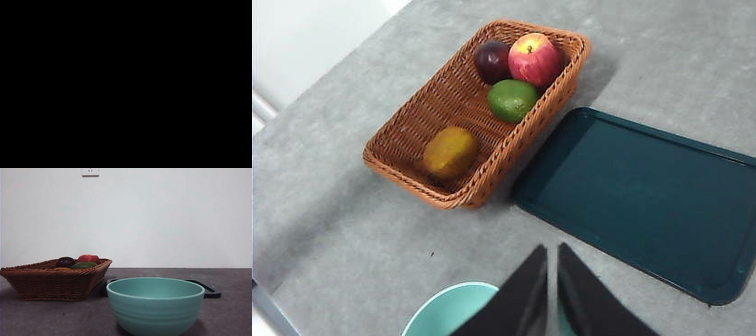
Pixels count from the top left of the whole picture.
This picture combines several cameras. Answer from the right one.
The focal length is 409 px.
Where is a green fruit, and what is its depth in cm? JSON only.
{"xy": [512, 98], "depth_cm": 51.2}
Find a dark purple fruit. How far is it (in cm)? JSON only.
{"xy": [492, 58], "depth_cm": 56.0}
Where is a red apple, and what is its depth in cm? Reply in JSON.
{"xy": [534, 58], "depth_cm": 52.2}
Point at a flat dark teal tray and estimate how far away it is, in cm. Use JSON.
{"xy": [652, 201], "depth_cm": 43.7}
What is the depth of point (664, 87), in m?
0.534
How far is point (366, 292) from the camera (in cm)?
47.2
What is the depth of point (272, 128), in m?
0.727
